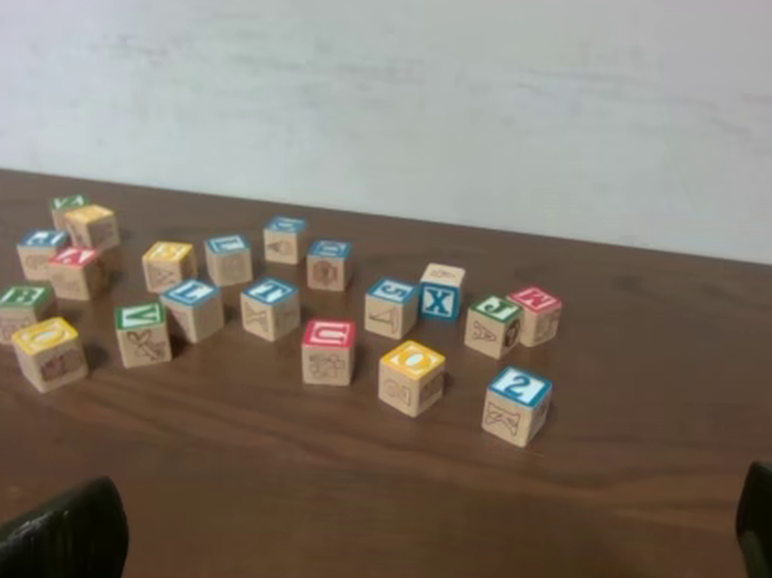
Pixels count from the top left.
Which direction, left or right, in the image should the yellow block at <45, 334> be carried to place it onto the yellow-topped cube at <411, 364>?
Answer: right
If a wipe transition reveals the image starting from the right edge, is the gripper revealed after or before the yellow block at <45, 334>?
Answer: before
